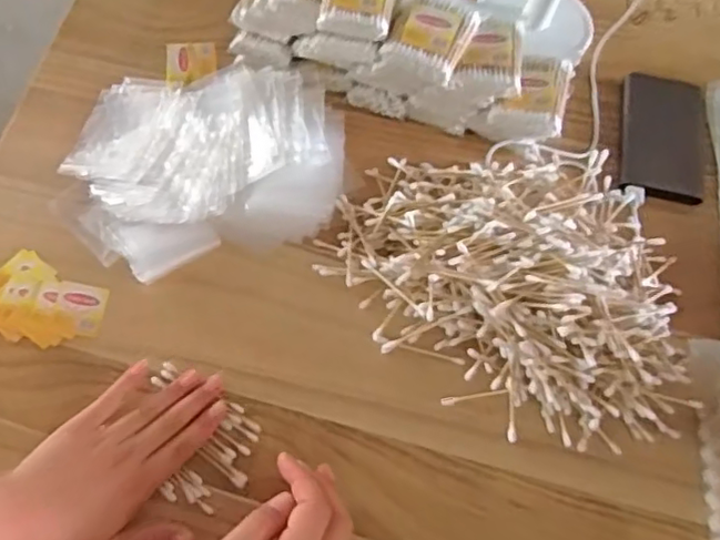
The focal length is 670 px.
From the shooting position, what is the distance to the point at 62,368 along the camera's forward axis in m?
0.48

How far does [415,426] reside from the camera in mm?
502

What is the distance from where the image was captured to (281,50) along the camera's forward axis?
0.60 m

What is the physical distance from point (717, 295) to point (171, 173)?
45.9 centimetres

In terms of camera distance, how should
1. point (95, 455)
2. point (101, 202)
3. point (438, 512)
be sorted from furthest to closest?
1. point (101, 202)
2. point (438, 512)
3. point (95, 455)

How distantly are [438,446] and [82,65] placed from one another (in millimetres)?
461

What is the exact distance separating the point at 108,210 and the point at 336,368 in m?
0.23

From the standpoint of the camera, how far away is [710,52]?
2.328 feet

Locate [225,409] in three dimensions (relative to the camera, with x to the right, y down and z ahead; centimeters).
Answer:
(-10.0, 10.2, 47.9)

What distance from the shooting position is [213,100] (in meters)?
0.57

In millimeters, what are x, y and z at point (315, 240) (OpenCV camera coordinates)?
(-40, -24, 550)

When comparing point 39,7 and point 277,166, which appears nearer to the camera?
point 277,166

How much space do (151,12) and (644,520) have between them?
1.965ft

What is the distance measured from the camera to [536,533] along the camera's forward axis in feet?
1.58

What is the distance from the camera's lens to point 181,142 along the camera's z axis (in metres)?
0.56

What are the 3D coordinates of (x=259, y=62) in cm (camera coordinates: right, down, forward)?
(-9.5, -18.8, 60.9)

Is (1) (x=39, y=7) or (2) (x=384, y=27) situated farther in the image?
(1) (x=39, y=7)

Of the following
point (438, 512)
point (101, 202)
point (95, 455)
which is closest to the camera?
point (95, 455)

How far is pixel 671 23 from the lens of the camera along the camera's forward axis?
0.72 m

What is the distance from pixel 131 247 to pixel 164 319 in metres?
0.07

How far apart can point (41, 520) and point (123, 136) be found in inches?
12.98

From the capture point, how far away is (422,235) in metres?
0.54
